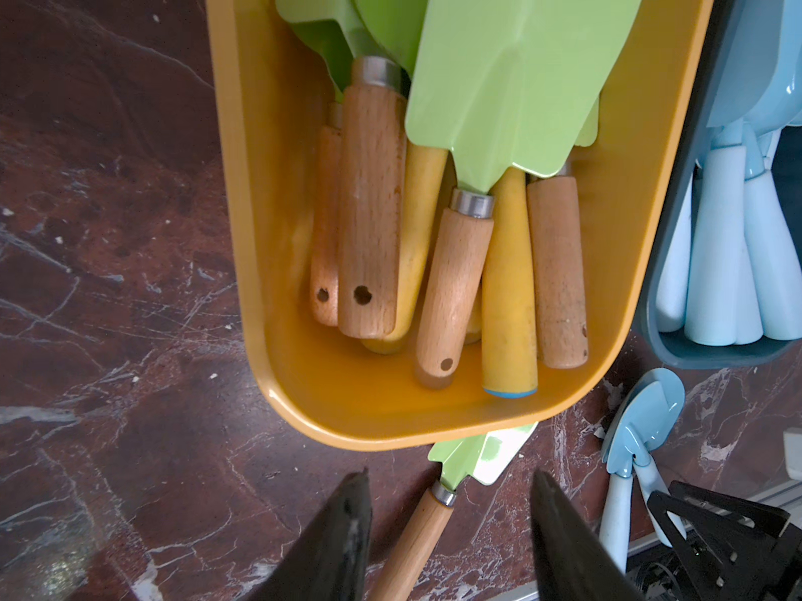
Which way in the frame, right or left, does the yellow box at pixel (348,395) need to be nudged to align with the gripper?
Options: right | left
right
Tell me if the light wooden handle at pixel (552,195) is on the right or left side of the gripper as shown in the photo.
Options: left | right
right
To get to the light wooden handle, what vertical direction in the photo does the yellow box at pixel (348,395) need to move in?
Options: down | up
up
